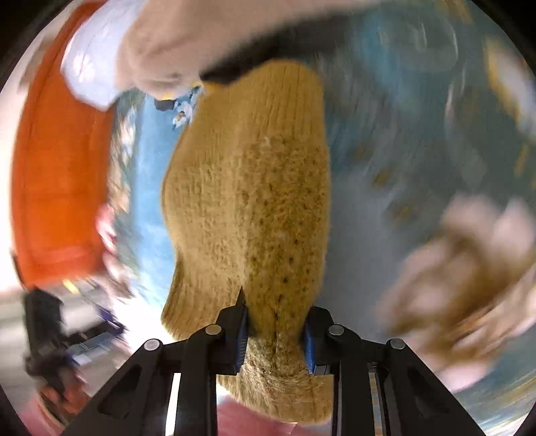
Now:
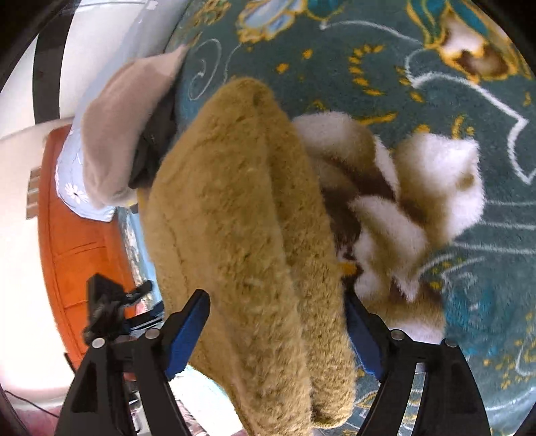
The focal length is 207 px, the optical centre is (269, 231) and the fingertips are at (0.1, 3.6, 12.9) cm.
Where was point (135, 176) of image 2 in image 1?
[216, 69]
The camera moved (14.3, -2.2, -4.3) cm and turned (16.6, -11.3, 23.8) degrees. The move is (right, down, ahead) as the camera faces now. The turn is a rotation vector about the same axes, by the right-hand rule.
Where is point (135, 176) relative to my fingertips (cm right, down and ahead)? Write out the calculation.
Match in image 1: (216, 69)
Lens distortion: too large to triangulate
Estimated depth ≈ 25.7 cm
Right of the camera ≈ -20.4 cm
Down from the camera ≈ -8.2 cm
From the fingertips = (right, down, depth) - fingertips = (-20.4, -8.2, 25.7) - (0.1, 3.6, 12.9) = (-20.5, -11.8, 12.8) cm
Between the fingers? no
